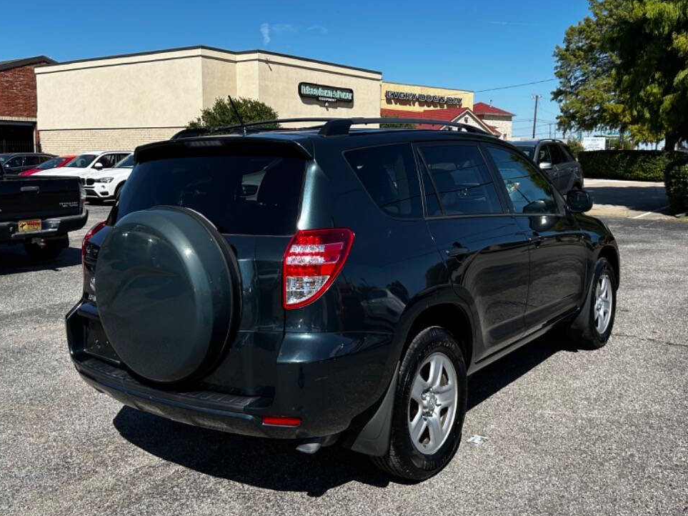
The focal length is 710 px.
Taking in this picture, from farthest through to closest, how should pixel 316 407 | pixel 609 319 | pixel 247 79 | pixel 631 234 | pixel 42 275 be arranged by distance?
pixel 247 79
pixel 631 234
pixel 42 275
pixel 609 319
pixel 316 407

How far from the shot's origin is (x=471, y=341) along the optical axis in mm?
3949

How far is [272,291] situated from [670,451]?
246 cm

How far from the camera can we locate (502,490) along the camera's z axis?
3530mm

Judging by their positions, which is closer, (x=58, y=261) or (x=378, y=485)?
(x=378, y=485)

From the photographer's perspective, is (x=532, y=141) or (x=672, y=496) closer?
(x=672, y=496)

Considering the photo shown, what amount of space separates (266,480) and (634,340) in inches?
154

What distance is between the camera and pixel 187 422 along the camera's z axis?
327cm

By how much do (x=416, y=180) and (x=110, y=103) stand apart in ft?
124

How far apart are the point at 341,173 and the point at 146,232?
3.04 ft

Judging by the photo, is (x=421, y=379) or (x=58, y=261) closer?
(x=421, y=379)

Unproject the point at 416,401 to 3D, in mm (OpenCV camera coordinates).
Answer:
(361, 709, 3562)

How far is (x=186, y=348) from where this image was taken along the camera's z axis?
10.2 ft

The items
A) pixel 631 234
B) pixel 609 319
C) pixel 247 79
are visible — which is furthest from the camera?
pixel 247 79

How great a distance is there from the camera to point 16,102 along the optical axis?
4176 cm

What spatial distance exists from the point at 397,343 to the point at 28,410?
278cm

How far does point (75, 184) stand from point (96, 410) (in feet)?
20.2

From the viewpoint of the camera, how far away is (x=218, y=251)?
311cm

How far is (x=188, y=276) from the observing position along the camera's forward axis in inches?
120

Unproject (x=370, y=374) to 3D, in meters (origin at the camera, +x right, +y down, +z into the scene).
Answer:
(0.12, 0.51, 3.17)

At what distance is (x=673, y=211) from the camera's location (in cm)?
1835

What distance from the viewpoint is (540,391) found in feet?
16.2

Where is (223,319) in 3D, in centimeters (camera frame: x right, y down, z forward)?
(-52, 26, 307)
